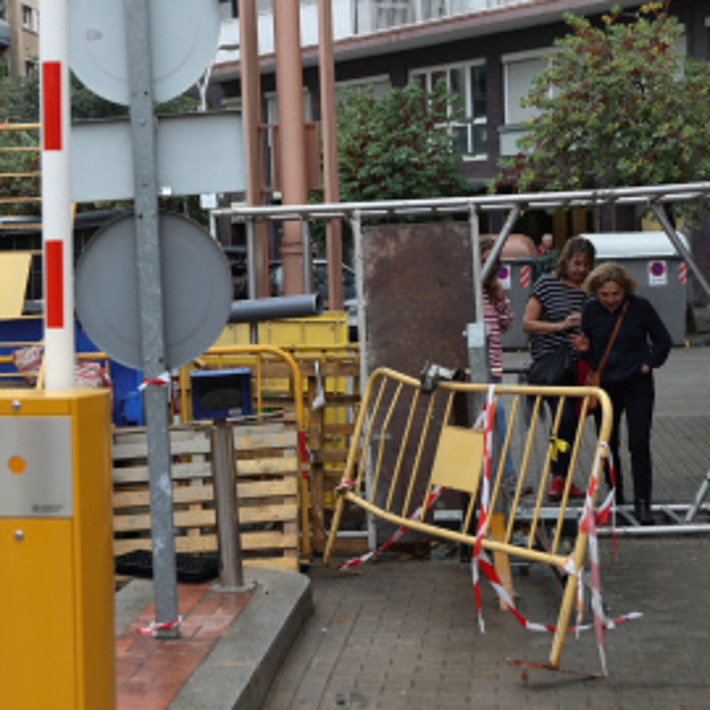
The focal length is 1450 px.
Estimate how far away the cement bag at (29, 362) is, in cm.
1107.0
